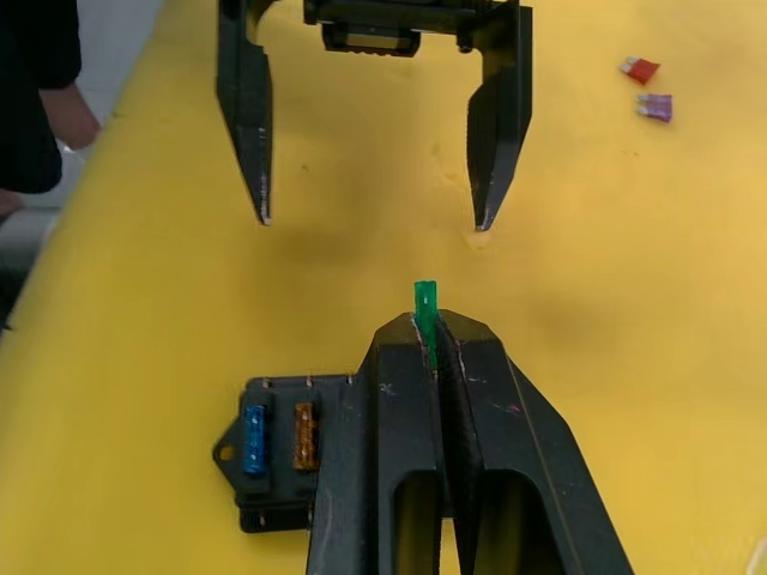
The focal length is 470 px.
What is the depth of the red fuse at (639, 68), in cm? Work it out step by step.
Actual size ≈ 1.9 cm
Endpoints: (624, 61), (652, 75)
Apparent size = √((652 − 624)² + (75 − 61)²) = 31 px
Depth = focal length × actual size ÷ apparent size = 470 × 1.9 ÷ 31 = 28.8 cm
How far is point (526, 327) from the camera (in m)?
0.198
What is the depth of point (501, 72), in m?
0.155
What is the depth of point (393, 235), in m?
0.212
